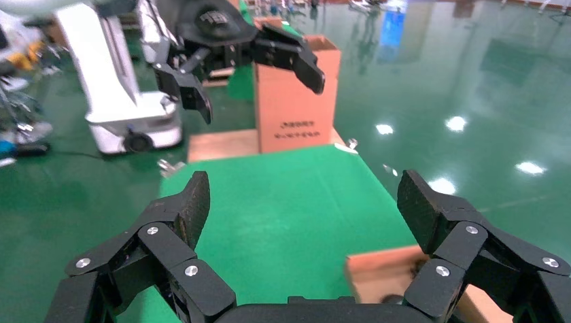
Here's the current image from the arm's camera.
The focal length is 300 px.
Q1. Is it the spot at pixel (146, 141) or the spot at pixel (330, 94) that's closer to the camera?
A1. spot at pixel (330, 94)

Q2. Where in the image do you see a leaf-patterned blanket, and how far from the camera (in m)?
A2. Leaf-patterned blanket not visible

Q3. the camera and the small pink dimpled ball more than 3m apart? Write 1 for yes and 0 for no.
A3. No small pink dimpled ball visible

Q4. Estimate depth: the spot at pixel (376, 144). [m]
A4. 2.13

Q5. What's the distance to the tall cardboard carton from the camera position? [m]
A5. 1.47

